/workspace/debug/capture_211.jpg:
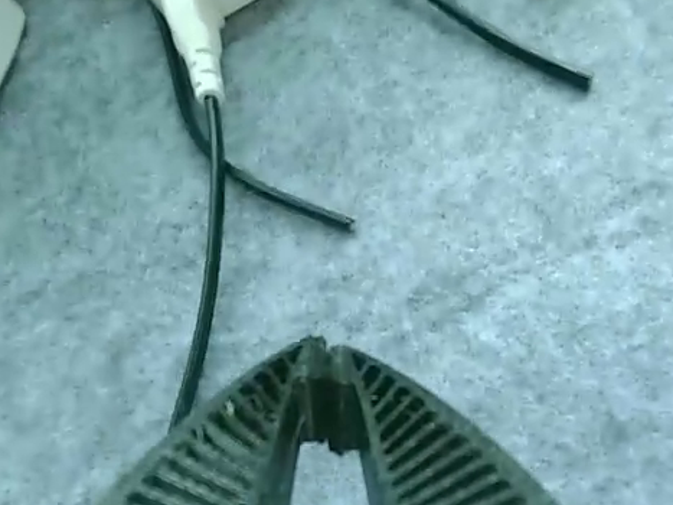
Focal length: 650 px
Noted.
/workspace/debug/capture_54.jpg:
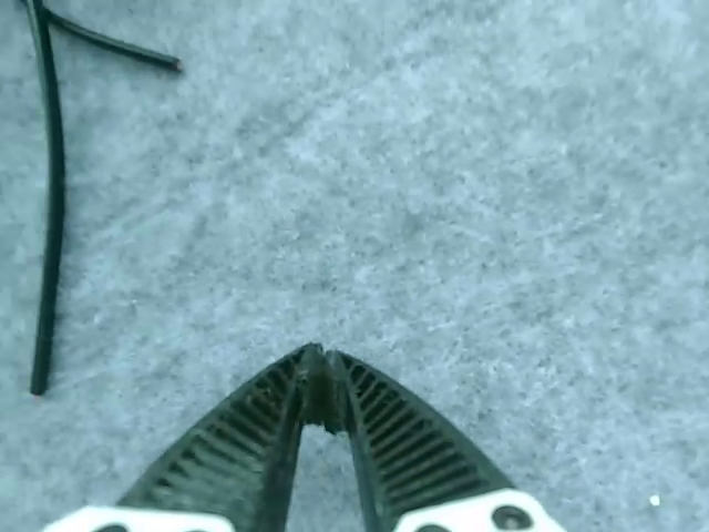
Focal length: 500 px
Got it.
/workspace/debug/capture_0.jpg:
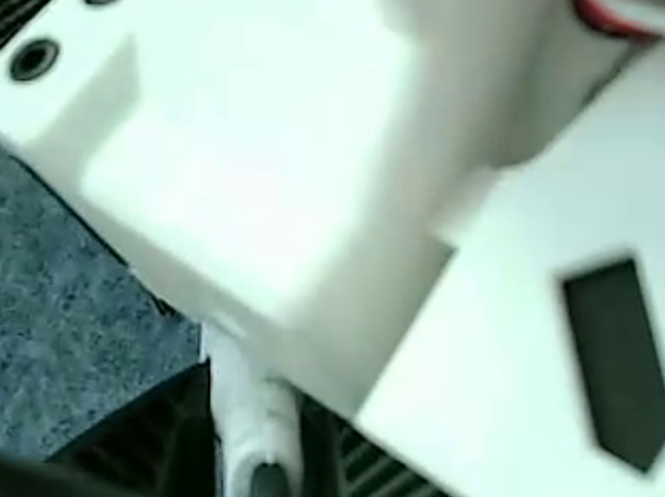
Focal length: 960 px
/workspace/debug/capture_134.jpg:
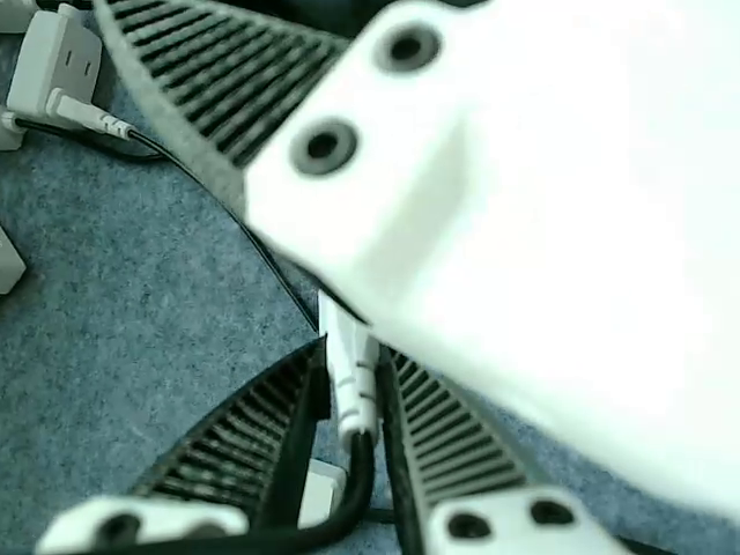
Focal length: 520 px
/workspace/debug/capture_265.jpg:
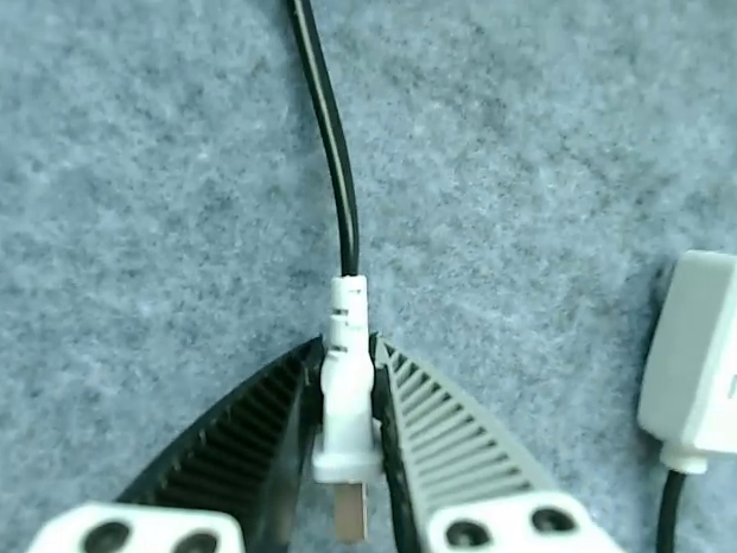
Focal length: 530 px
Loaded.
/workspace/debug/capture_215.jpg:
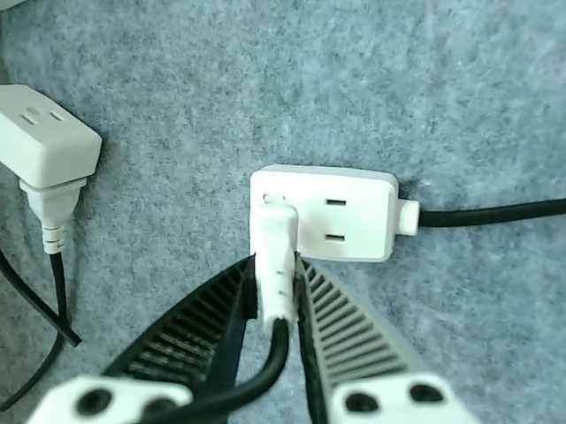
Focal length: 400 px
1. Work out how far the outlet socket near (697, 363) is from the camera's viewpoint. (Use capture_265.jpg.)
0.131m
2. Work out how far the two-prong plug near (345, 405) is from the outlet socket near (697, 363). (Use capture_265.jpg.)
0.087m
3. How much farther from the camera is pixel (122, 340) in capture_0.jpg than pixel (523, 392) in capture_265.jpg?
0.111m
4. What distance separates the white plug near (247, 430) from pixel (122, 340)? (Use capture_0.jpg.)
0.135m
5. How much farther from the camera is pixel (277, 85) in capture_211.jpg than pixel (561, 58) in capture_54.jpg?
0.065m
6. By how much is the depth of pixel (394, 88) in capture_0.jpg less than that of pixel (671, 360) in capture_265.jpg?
0.042m
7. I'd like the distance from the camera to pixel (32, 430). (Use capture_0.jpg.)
0.247m
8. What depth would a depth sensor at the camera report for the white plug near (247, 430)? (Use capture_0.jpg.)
0.120m
